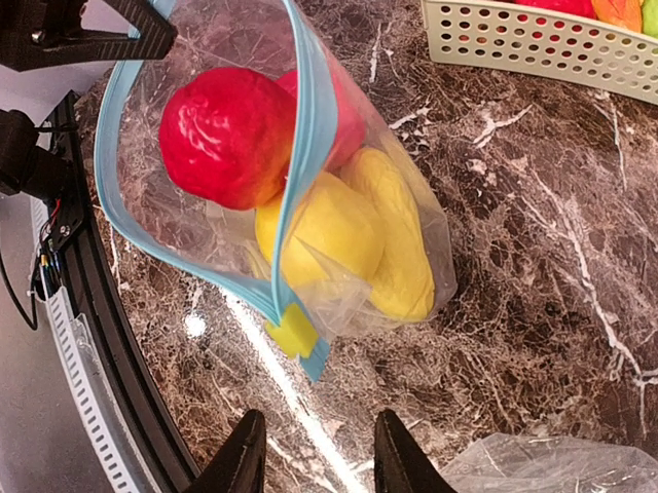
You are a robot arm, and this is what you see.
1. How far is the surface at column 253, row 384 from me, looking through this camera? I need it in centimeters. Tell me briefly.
That's 25.5 cm.
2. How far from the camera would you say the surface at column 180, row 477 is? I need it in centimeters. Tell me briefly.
24.9 cm or so.
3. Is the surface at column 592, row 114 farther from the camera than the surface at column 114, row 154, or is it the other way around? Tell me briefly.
The farther one is the surface at column 592, row 114.
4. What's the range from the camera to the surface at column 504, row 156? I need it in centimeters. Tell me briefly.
That's 24.4 cm.
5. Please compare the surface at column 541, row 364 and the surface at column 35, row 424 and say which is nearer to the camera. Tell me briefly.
The surface at column 541, row 364, by the look of it.
